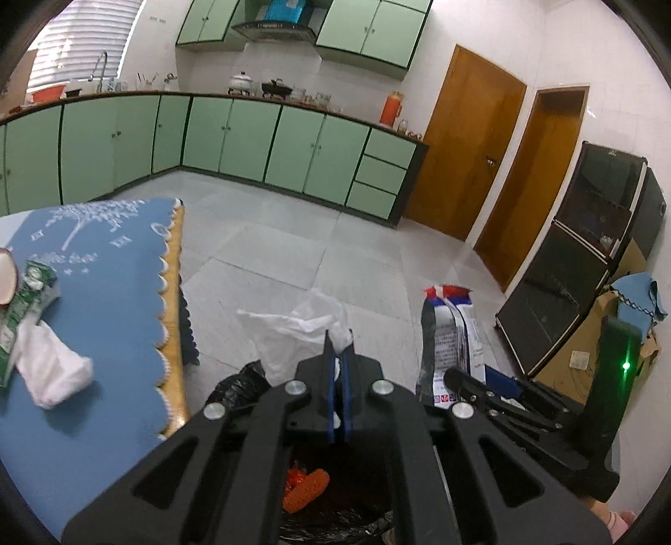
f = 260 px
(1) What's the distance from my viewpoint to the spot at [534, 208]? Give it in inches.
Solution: Somewhere near 66.4 inches.
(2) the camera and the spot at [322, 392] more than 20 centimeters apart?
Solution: No
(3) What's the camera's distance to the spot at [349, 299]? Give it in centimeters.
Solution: Maybe 117.9 centimeters.
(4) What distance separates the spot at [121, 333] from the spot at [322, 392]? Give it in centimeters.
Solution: The distance is about 18.8 centimeters.
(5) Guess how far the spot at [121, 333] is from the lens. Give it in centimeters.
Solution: 15.3 centimeters, roughly.
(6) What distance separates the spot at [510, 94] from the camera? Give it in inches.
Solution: Maybe 68.2 inches.
